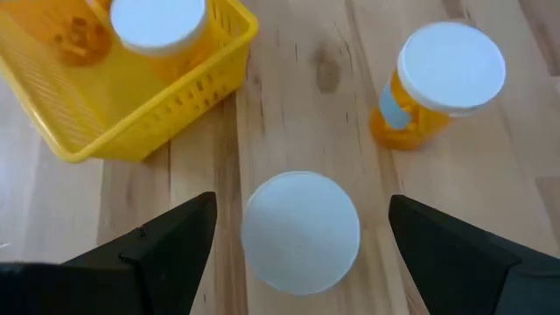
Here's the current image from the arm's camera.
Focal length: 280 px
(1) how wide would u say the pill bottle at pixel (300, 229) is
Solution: 44 mm
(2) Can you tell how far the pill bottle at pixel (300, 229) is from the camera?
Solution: 106 mm
